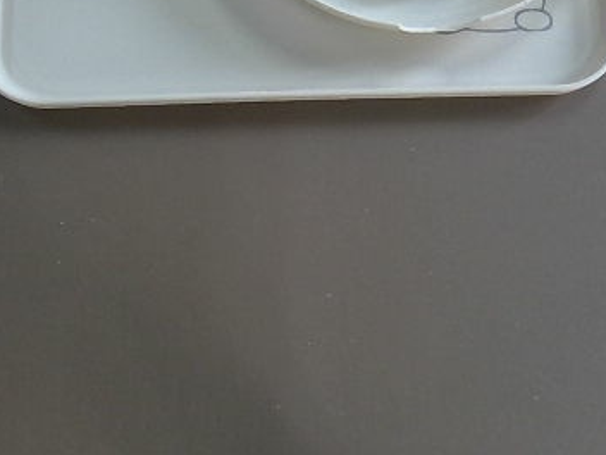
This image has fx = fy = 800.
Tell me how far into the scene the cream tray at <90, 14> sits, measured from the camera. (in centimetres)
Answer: Close to 38.9 centimetres.
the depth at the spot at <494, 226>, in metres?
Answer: Roughly 0.373 metres from the viewpoint.
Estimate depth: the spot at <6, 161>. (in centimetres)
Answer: The spot at <6, 161> sits about 37.4 centimetres away.
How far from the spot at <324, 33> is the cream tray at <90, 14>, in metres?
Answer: 0.114 metres
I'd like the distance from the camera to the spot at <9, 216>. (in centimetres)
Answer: Somewhere near 36.9 centimetres.
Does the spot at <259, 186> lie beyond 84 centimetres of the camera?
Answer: No.
